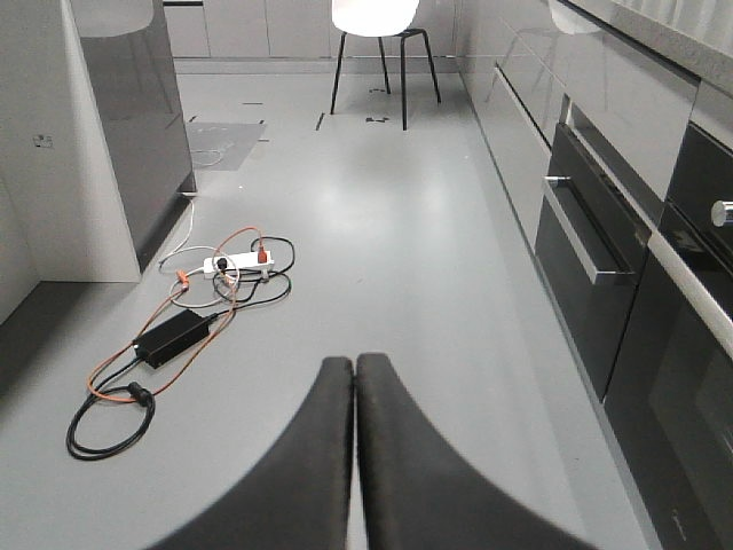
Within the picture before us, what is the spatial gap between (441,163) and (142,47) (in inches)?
52.15

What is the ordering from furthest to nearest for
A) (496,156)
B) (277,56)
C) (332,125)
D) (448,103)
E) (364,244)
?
(277,56), (448,103), (332,125), (496,156), (364,244)

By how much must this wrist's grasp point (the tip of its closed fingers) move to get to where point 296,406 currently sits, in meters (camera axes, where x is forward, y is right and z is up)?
(1.206, -0.133, -0.333)

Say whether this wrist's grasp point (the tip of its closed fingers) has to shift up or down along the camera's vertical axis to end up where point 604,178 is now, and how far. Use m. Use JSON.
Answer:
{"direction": "up", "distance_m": 0.181}

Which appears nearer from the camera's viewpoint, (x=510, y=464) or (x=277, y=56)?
(x=510, y=464)

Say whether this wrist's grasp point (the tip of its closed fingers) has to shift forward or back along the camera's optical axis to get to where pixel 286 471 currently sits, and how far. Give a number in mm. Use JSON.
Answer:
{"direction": "back", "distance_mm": 45}

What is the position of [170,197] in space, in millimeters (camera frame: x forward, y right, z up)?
(2045, -657, 192)

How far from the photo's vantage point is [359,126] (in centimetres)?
297.9

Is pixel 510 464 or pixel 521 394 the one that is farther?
pixel 521 394

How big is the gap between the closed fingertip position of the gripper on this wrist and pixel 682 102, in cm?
90.0

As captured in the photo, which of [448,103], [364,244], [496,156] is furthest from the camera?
[448,103]

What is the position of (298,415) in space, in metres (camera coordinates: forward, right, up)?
(0.092, -0.009, -0.027)

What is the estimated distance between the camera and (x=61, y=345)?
5.023ft

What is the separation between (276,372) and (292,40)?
294.0 cm

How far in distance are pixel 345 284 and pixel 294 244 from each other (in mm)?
305

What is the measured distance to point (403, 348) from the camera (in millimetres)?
1499

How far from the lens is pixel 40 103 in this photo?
1.483 meters

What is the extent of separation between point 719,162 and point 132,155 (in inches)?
59.81

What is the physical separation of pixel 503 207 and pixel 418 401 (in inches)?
41.59

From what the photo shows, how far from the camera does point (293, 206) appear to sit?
220.8cm

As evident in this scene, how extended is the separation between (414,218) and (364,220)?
18.5 centimetres

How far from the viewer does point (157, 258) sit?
1900 mm

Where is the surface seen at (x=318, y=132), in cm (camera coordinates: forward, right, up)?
(292.2, -17.4, 61.2)

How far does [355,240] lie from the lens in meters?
1.988

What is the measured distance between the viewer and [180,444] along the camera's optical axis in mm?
1244

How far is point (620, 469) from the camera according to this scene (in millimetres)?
1144

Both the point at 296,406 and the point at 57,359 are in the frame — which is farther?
the point at 57,359
